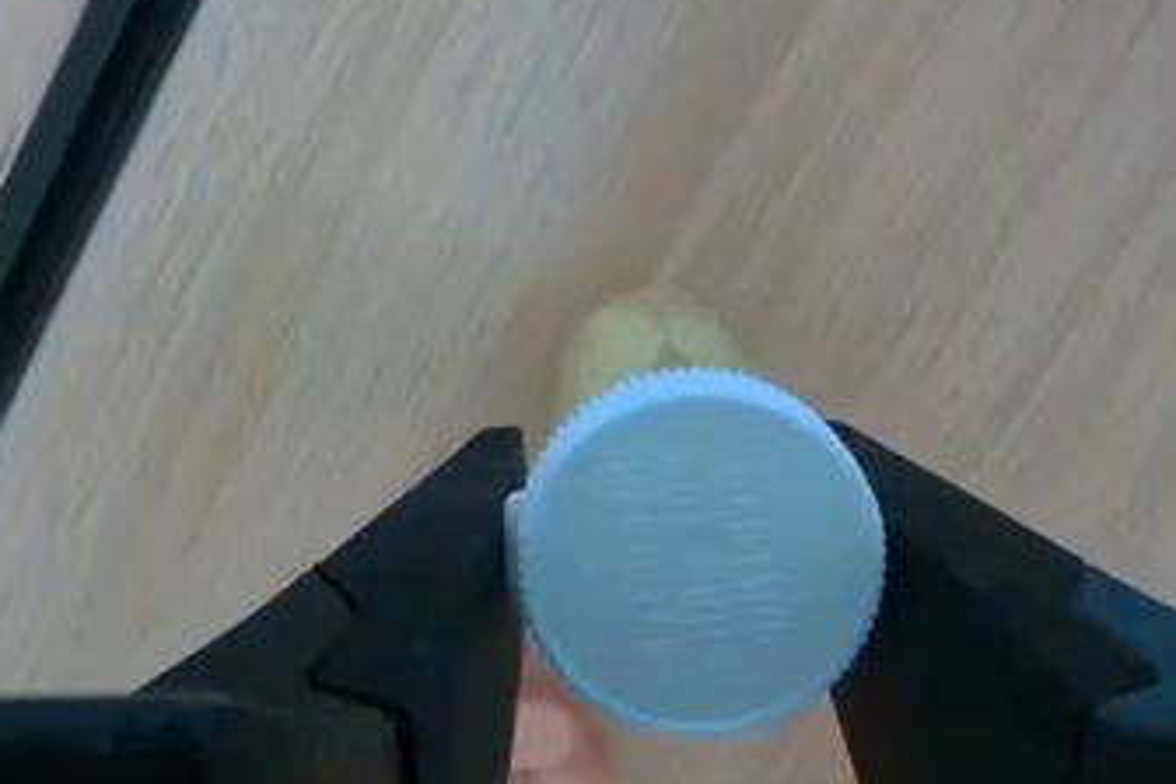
Query: how wide would u say the yellowish medicine bottle is
I need it in millimeters.
Result: 25
Query: Let me know the depth of the yellowish medicine bottle. I need it in millimeters.
Result: 76
